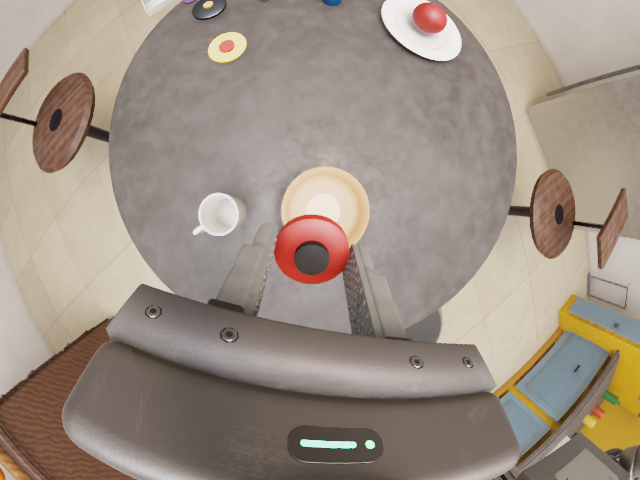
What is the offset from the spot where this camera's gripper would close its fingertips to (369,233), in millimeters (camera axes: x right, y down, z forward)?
(119, -20, 425)

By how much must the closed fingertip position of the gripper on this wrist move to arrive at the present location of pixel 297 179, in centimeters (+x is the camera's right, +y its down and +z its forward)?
(-4.0, -12.5, 33.9)

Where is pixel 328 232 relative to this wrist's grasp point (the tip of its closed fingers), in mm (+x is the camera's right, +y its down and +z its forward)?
(10, -9, -15)

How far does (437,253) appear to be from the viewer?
0.605 m

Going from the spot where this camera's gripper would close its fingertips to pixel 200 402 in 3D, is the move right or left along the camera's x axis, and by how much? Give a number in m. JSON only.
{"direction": "left", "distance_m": 0.017}

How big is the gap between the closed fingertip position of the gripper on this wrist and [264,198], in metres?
0.417

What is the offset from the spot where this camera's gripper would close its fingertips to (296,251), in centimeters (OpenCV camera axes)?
(-0.8, 0.1, -1.5)

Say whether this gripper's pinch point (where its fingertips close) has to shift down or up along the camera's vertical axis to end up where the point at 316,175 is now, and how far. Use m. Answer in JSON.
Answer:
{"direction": "up", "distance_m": 0.140}

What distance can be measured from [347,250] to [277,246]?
0.131ft

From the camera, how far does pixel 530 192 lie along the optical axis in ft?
5.001

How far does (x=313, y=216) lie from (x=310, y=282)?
0.042m

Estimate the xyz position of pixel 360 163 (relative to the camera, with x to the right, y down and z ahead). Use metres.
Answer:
(0.092, -0.174, 0.553)

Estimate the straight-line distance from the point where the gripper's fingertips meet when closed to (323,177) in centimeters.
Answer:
39.9

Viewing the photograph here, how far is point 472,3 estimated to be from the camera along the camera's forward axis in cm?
124.6

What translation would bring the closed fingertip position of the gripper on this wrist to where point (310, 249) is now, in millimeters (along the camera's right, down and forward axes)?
(0, 0, -16)

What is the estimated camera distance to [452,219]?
0.597 m

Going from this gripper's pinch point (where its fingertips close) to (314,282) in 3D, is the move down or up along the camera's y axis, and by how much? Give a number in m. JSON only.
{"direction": "down", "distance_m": 0.021}

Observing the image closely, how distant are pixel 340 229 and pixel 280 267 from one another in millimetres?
42

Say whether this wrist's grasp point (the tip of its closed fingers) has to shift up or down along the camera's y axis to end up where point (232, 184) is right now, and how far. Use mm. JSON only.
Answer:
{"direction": "up", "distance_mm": 128}

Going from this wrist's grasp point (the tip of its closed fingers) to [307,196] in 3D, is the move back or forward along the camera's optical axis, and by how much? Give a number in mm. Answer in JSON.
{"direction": "forward", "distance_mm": 388}
